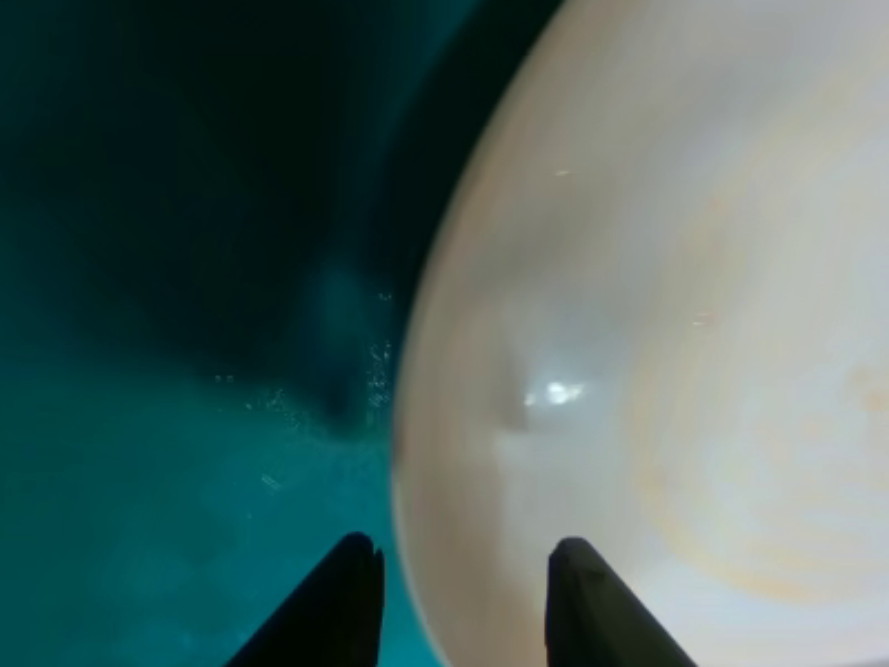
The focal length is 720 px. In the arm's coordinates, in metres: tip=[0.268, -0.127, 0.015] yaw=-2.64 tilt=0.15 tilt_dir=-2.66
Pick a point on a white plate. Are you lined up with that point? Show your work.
White plate: at (821, 314)
Where the gripper would land: (441, 487)
Gap right in the image ≈ 0.061 m
Gap up in the image ≈ 0.022 m
Image right, in the arm's axes = (cos(yaw), sin(yaw)) = (cos(-2.64), sin(-2.64)) = (-0.877, -0.481)
Image up, in the arm's axes = (-sin(yaw), cos(yaw)) = (0.481, -0.877)
Move = gap right × image right + gap up × image up = 0.061 × (-0.877, -0.481) + 0.022 × (0.481, -0.877) = (-0.043, -0.049) m
New position = tip + move = (0.268, -0.127) + (-0.043, -0.049) = (0.225, -0.176) m
Length of the move = √((-0.043)² + (-0.049)²) = 0.065 m
Lined up (within 0.02 m)? 0.065 ≥ 0.02, so no
